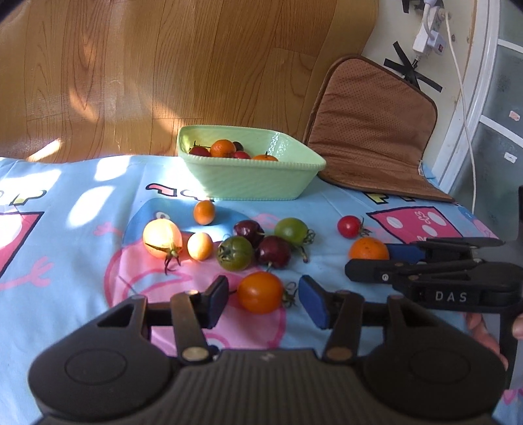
- Need the closer of the green bowl and the orange tomato at pixel (260,292) to the camera.
- The orange tomato
- Determine the physical width of the orange tomato at pixel (260,292).
- Approximately 1.2 inches
- Give me the direct distance from the green bowl at pixel (261,183) to the orange tomato at pixel (260,292).
- Approximately 5.7 inches
- Work out how far the pale yellow tomato at pixel (162,238) is from the camera's viewpoint.
- Approximately 6.6 inches
